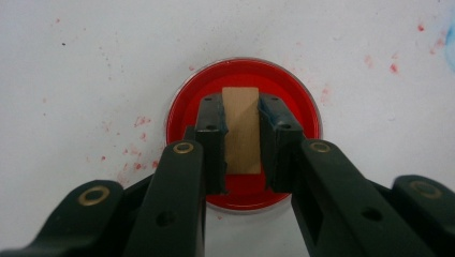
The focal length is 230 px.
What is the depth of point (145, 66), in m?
0.137
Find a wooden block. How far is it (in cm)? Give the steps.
Position in the image: (240, 97)
Opposite edges: (240, 88), (243, 174)
Size in the image = √((243 - 240)² + (174 - 88)²) = 86 px
Physical size ≈ 3.9 cm
Distance from the camera = focal length · physical size / size in the image = 230 · 3.9 / 86 = 10.4 cm
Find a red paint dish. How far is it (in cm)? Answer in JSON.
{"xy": [239, 72], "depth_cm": 12.1}
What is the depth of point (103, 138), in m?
0.132
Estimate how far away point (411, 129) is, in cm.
12.6
